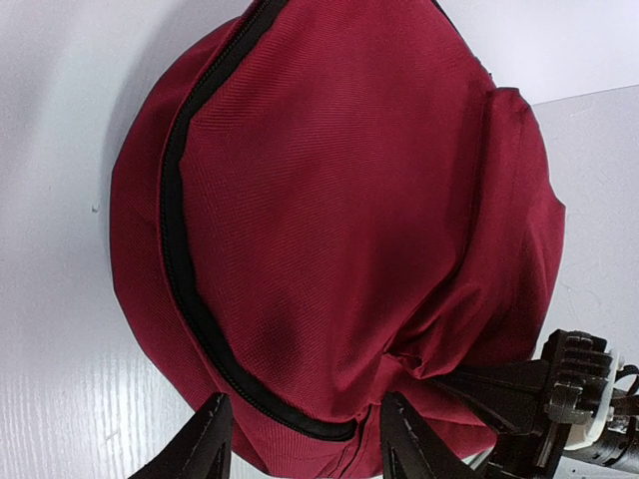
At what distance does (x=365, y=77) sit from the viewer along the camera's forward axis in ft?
0.530

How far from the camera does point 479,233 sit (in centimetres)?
19.4

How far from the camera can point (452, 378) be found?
0.631 feet

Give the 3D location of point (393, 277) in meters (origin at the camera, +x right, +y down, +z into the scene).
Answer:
(0.042, 0.023, 0.169)

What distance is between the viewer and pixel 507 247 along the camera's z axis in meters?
0.204

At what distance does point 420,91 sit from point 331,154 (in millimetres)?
98

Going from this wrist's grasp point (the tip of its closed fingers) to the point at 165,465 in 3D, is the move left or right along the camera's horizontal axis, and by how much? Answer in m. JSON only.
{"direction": "left", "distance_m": 0.030}

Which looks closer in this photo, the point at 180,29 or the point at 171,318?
the point at 171,318

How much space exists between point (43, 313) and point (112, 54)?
0.462 ft

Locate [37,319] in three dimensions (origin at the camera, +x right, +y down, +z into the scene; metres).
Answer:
(-0.128, 0.040, 0.120)

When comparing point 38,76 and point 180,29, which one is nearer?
point 38,76

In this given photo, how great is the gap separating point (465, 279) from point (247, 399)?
0.142 m

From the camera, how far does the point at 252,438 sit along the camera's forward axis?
115 millimetres

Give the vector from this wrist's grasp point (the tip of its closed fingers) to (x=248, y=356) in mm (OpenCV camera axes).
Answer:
(-22, -9, 19)

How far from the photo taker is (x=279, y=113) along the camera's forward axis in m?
0.123

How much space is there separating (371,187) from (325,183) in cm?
3.1

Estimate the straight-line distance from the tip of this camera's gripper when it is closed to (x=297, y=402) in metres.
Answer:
0.033

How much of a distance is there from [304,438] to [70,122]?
0.184m

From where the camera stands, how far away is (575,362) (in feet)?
0.496

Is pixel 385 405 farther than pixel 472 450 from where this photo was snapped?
No

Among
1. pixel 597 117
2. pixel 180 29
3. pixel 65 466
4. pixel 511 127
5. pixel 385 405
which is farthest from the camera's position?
pixel 597 117

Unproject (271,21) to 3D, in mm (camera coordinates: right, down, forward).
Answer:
(-15, -81, 112)

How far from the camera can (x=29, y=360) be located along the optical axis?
0.114 meters

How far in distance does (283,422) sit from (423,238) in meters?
0.123

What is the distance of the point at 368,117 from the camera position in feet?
0.527

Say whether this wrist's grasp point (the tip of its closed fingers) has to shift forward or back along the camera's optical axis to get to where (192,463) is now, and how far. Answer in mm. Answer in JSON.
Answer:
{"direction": "back", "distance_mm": 37}

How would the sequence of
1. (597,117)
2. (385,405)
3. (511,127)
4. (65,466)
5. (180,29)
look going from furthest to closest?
(597,117)
(511,127)
(180,29)
(65,466)
(385,405)
